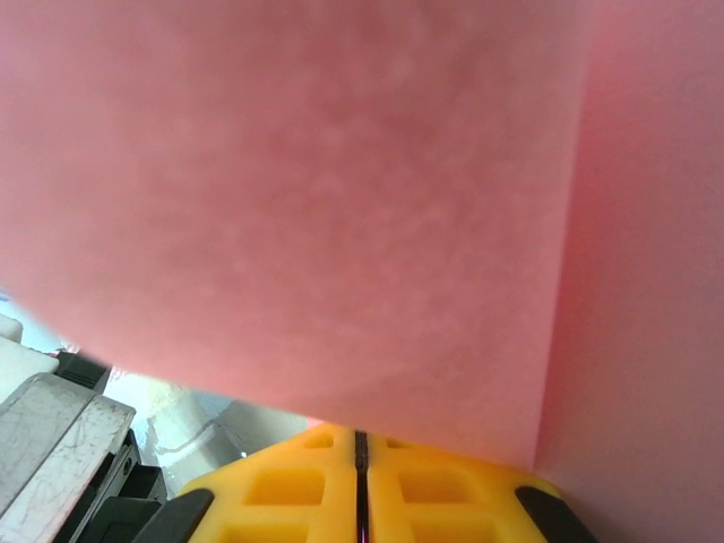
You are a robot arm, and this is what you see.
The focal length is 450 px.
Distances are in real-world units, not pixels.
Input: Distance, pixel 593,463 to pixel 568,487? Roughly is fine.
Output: Approximately 7 millimetres
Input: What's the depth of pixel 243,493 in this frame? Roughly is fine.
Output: Approximately 62 millimetres
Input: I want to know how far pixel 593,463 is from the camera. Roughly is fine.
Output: Approximately 57 millimetres
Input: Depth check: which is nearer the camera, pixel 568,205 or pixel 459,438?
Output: Pixel 568,205
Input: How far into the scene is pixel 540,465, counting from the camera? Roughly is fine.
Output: Approximately 64 millimetres
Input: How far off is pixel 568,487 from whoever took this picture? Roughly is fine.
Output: Approximately 62 millimetres
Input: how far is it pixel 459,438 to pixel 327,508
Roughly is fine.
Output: Approximately 24 millimetres
